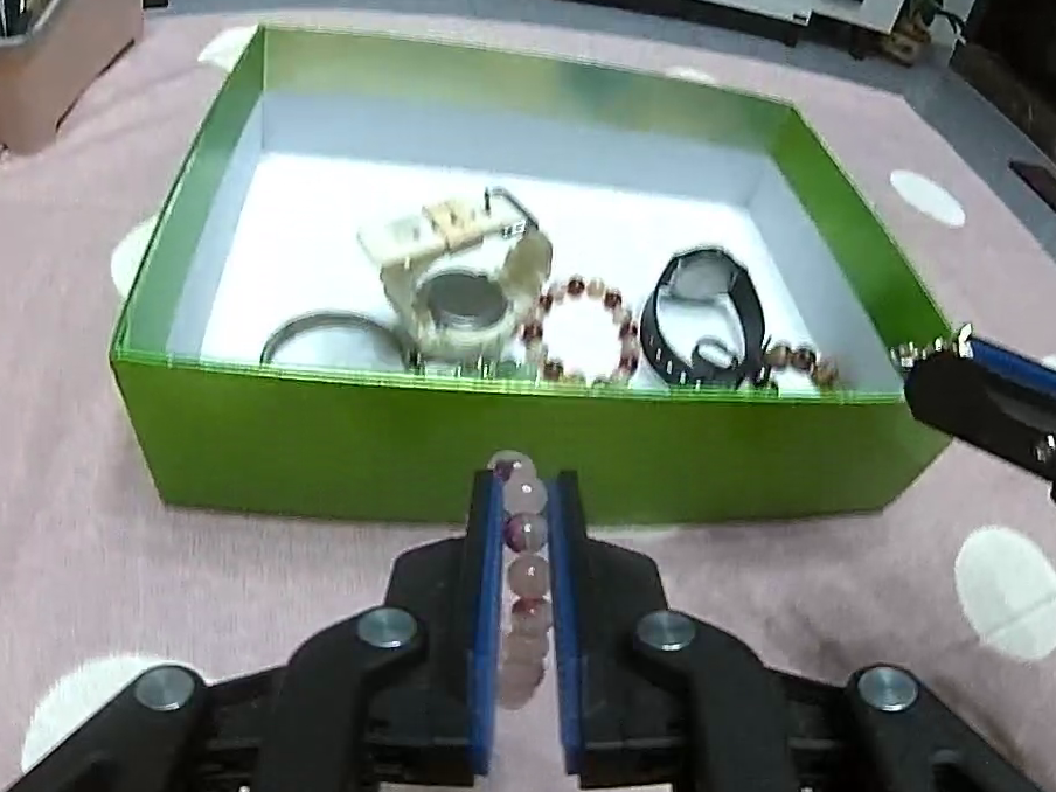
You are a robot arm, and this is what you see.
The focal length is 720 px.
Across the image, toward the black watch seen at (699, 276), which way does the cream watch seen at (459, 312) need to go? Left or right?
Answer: right
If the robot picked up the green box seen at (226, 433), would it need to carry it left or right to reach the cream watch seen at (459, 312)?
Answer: right
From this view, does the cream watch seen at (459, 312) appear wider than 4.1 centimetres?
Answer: yes
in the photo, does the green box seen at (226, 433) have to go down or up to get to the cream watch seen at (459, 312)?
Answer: up
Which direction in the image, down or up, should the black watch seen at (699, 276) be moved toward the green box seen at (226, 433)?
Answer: down
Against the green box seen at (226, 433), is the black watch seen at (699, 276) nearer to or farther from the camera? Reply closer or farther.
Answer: farther
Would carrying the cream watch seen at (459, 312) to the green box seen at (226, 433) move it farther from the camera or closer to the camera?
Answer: closer
